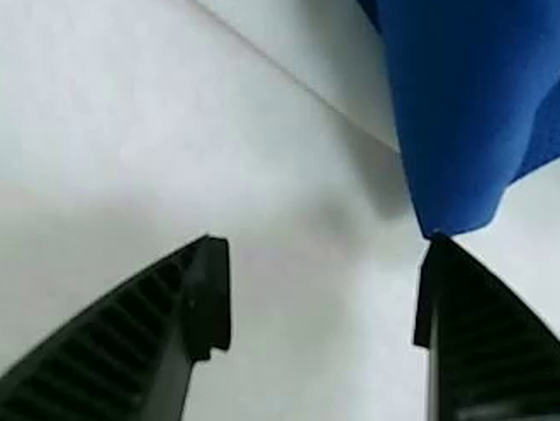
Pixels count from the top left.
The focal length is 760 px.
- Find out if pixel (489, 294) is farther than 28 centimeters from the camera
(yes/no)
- No
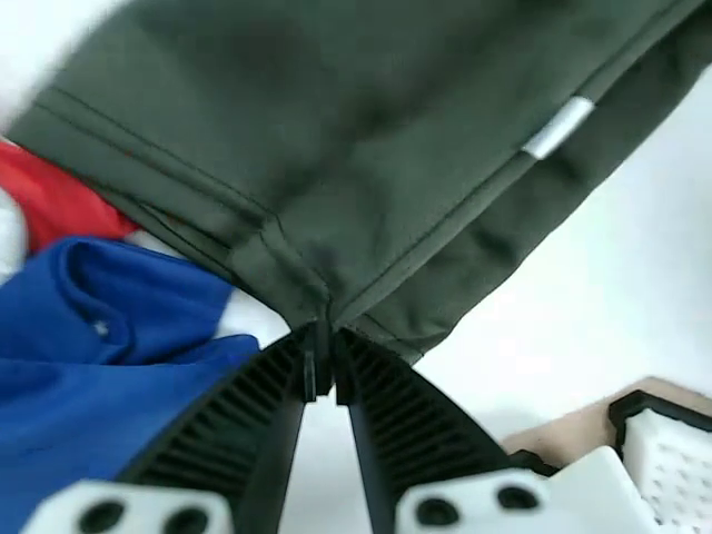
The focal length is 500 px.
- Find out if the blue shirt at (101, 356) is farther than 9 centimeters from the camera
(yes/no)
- Yes
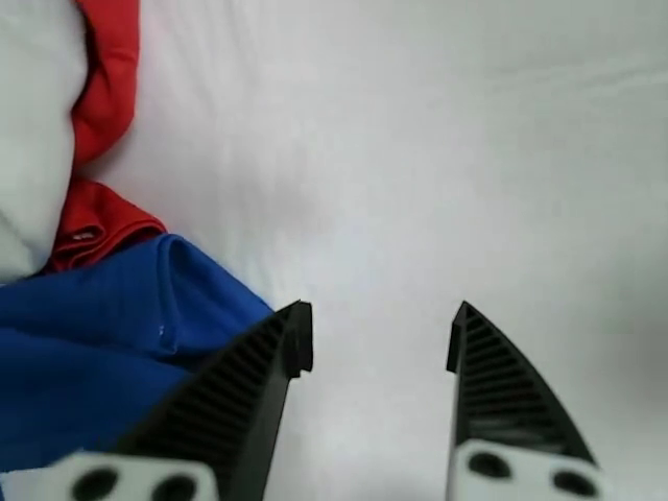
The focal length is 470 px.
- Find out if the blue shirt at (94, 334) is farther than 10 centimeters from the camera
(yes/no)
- Yes
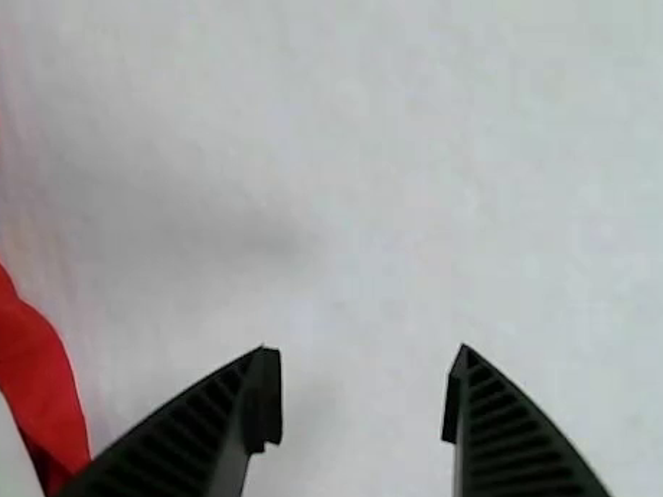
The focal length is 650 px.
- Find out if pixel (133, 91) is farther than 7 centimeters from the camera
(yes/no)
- Yes
